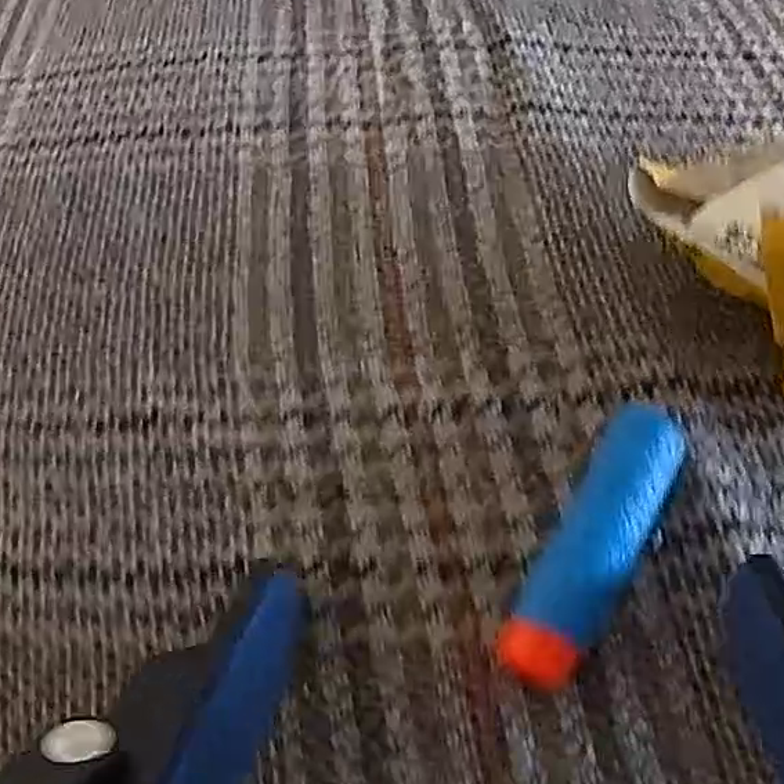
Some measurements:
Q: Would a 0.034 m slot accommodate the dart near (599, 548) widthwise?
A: Yes.
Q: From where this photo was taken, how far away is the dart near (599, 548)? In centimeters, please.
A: ~12.1 cm.
